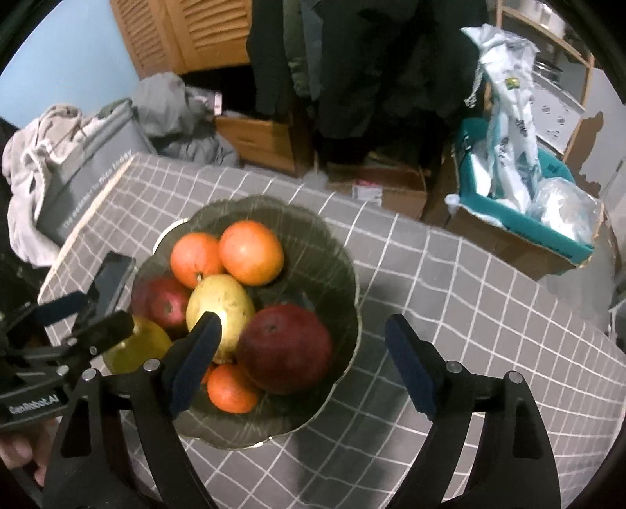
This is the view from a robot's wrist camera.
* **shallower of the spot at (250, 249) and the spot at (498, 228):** the spot at (250, 249)
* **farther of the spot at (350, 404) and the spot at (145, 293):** the spot at (145, 293)
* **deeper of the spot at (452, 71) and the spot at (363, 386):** the spot at (452, 71)
